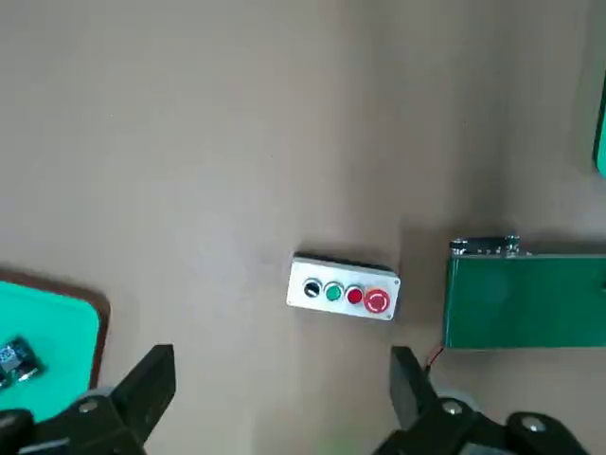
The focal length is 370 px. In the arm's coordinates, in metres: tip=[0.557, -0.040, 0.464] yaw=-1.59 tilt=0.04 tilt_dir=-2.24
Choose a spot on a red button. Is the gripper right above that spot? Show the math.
Red button: at (377, 299)
Where the gripper would land: (294, 220)
Gap right in the picture ≈ 0.123 m
Gap up in the picture ≈ -0.110 m
Picture right, in the arm's axes = (cos(yaw), sin(yaw)) = (cos(-1.59), sin(-1.59)) = (-0.019, -1.000)
Picture up, in the arm's axes = (-sin(yaw), cos(yaw)) = (1.000, -0.019)
Move = gap right * picture right + gap up * picture up = 0.123 * (-0.019, -1.000) + (-0.110) * (1.000, -0.019) = (-0.112, -0.121) m
Goal = tip + move = (0.557, -0.040) + (-0.112, -0.121) = (0.445, -0.161) m
Length of the move = sqrt((-0.112)^2 + (-0.121)^2) = 0.165 m
Lined up (within 0.02 m)? 0.165 >= 0.02, so no
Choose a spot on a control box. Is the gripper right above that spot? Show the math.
Control box: at (329, 284)
Where the gripper would land: (294, 220)
Gap right in the picture ≈ 0.052 m
Gap up in the picture ≈ -0.091 m
Picture right, in the arm's axes = (cos(yaw), sin(yaw)) = (cos(-1.59), sin(-1.59)) = (-0.019, -1.000)
Picture up, in the arm's axes = (-sin(yaw), cos(yaw)) = (1.000, -0.019)
Move = gap right * picture right + gap up * picture up = 0.052 * (-0.019, -1.000) + (-0.091) * (1.000, -0.019) = (-0.092, -0.050) m
Goal = tip + move = (0.557, -0.040) + (-0.092, -0.050) = (0.465, -0.090) m
Length of the move = sqrt((-0.092)^2 + (-0.050)^2) = 0.105 m
Lined up (within 0.02 m)? 0.105 >= 0.02, so no
